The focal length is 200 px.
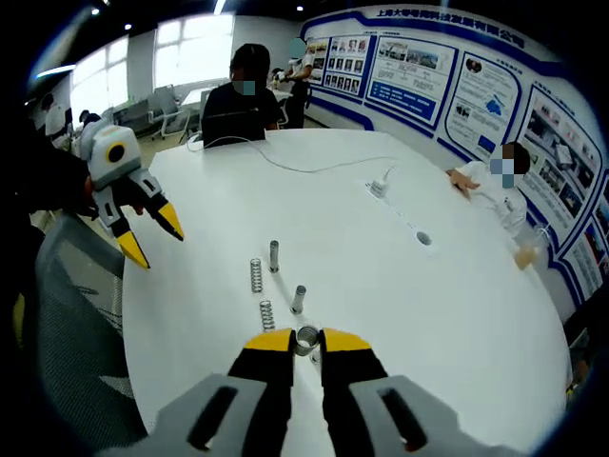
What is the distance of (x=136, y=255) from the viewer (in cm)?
14.9

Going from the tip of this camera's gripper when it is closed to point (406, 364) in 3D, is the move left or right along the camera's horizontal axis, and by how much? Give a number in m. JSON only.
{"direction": "right", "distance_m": 0.135}

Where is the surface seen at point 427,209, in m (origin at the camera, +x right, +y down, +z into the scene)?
(0.343, -0.072, 0.498)

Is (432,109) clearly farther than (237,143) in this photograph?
Yes

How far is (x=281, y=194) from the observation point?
1.431 ft

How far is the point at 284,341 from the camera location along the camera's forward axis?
85 millimetres

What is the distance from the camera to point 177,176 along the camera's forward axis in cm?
45.0

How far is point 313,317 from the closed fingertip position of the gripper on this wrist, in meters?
0.139

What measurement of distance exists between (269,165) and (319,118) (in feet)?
12.094

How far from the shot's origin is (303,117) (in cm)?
229.4

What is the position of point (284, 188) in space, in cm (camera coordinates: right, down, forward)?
(-5.3, -10.7, 45.4)

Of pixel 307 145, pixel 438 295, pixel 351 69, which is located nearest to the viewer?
pixel 438 295

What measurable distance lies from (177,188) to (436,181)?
88.9 cm

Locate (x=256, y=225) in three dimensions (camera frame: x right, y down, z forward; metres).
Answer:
(-0.095, -0.018, 0.360)

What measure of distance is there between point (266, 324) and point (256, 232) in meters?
0.166

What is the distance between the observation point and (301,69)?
1.793m

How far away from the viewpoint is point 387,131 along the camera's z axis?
7.352 ft

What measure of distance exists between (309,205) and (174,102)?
8.648 ft

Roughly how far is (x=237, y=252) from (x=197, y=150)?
487mm

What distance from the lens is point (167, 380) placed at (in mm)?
152

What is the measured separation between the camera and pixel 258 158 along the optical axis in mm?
551

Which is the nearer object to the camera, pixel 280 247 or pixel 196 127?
pixel 280 247

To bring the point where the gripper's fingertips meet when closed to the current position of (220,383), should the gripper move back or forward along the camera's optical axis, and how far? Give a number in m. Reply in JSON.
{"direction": "back", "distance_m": 0.077}

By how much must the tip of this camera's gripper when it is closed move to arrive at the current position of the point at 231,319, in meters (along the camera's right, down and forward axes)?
(-0.105, 0.050, 0.109)

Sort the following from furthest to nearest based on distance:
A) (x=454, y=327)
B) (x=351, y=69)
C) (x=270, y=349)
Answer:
(x=351, y=69) → (x=454, y=327) → (x=270, y=349)

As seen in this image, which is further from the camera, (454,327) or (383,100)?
(383,100)

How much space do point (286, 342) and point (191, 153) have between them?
0.685 m
